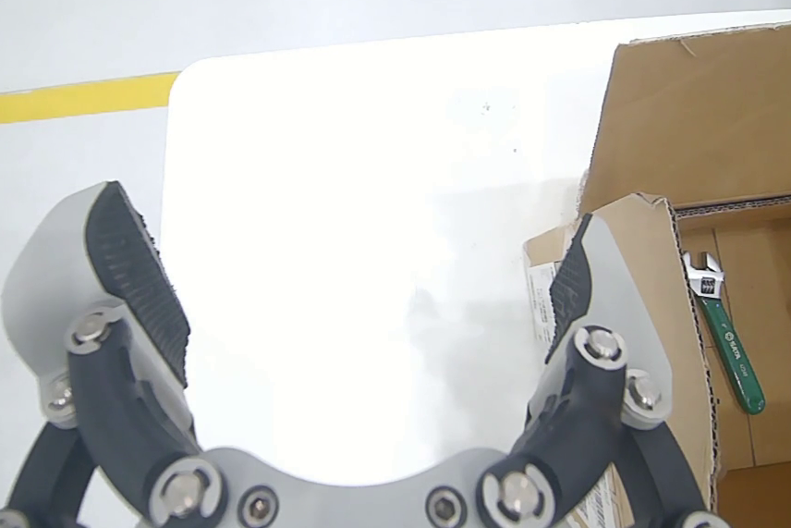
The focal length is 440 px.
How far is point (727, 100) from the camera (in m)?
0.23
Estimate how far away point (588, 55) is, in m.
0.47
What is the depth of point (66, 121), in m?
1.28
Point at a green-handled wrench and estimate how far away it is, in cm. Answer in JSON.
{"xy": [730, 341], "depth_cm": 38.9}
